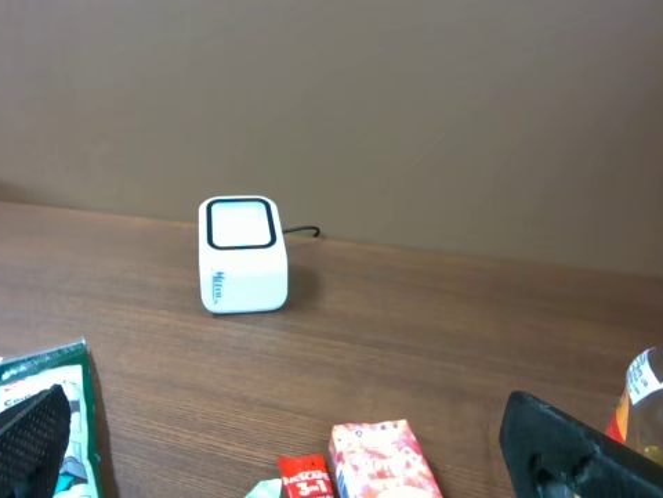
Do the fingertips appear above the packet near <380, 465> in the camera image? Yes.
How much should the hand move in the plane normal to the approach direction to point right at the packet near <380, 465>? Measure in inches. 2.2 inches to the right and 6.3 inches down.
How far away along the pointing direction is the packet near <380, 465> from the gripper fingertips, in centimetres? 12.0 centimetres.
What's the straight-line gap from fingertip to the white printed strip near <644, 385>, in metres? 0.190 metres.
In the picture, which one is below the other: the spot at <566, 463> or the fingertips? The spot at <566, 463>.
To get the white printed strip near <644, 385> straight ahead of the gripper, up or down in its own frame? Down.
